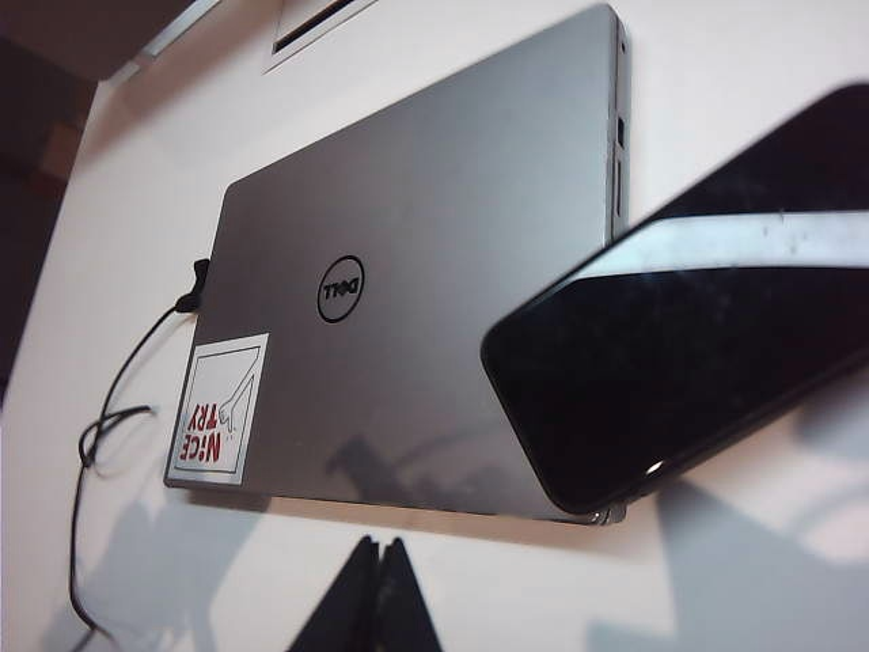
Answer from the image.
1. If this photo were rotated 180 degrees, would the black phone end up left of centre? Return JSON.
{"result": "yes"}
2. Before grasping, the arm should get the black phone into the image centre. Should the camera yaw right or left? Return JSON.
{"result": "right"}
